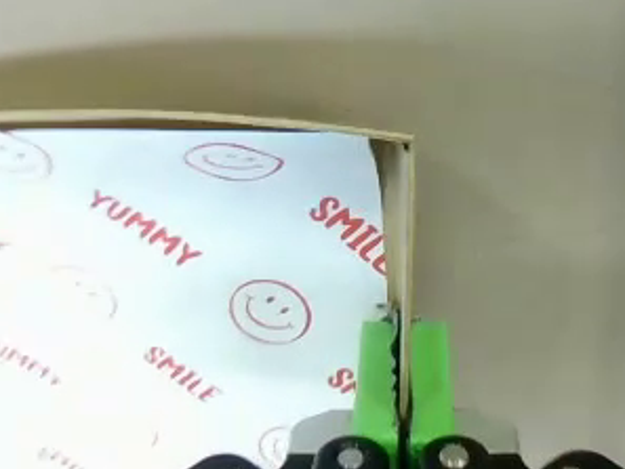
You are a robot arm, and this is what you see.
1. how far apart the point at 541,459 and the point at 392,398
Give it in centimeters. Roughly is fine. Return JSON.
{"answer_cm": 8}
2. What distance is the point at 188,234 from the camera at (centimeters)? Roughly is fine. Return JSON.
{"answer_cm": 16}
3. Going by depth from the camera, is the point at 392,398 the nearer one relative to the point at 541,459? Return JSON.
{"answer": true}
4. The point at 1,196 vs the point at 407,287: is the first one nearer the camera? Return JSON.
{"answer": false}
